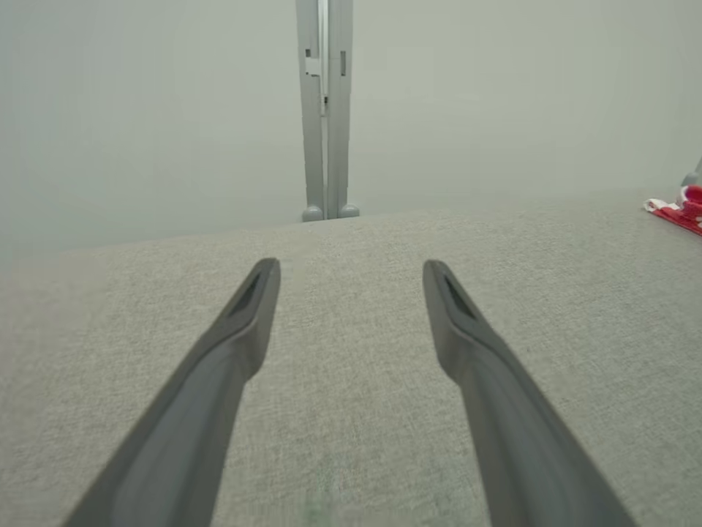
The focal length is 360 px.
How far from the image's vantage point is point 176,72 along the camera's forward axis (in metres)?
0.495

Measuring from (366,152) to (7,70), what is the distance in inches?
20.79

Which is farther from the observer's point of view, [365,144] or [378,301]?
[365,144]

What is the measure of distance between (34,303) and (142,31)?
408mm

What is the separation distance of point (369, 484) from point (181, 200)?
1.870 ft

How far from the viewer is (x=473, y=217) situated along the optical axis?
0.376 metres

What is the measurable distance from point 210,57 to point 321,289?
435mm

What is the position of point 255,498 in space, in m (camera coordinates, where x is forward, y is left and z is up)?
(0.148, 0.039, -0.097)

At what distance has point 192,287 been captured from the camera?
0.260 m

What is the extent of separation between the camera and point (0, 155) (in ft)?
1.600

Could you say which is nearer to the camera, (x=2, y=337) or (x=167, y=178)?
(x=2, y=337)

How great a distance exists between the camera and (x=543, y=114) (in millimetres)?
682

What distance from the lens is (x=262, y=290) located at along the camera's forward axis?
0.090 meters

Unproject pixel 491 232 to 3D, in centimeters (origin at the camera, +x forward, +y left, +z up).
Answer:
(34.3, -13.3, 3.0)

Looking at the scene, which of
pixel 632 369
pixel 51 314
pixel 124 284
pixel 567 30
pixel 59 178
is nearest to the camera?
pixel 632 369

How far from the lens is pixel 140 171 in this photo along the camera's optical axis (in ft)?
1.821

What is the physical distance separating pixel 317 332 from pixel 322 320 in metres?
0.010

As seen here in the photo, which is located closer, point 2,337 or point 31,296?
point 2,337

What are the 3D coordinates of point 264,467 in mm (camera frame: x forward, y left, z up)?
(158, 38, -90)

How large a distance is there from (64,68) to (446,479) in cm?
63.6

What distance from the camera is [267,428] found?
0.565 feet

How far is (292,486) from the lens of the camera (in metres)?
0.152

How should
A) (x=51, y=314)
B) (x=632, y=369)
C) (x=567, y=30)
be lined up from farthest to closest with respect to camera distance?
1. (x=567, y=30)
2. (x=51, y=314)
3. (x=632, y=369)
